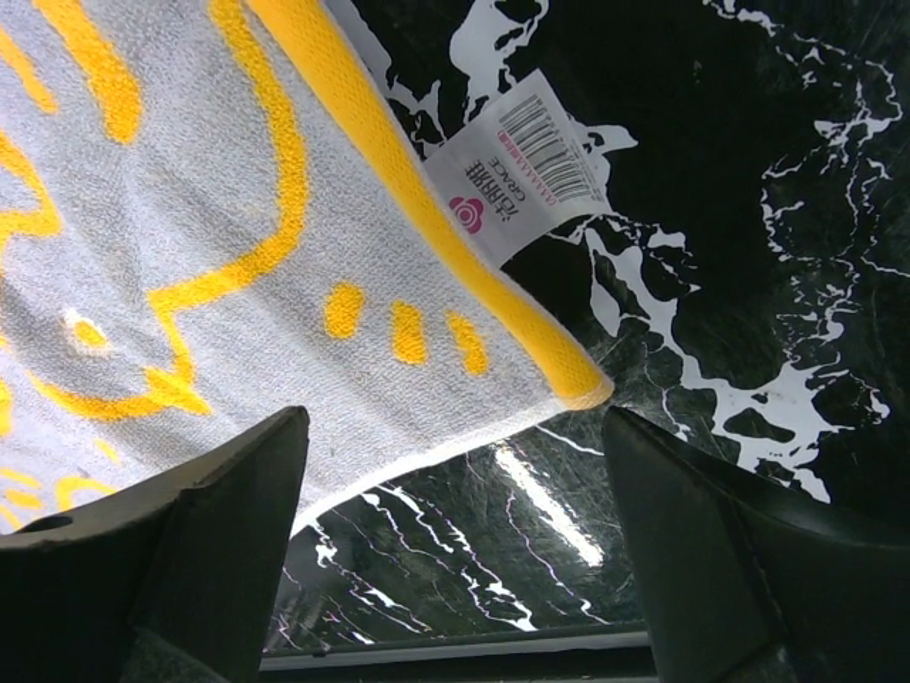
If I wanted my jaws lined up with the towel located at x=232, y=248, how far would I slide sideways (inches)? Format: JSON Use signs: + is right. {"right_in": -2.4}
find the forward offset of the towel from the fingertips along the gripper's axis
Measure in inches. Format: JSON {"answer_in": 1.5}
